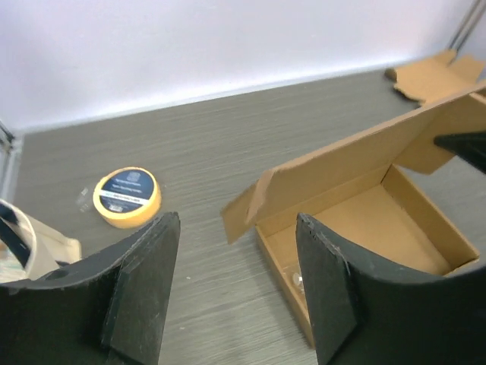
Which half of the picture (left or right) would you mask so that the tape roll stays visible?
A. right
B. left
A.
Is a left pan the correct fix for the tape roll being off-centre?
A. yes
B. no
A.
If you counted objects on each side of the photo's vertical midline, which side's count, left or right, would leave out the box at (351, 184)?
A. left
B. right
A.
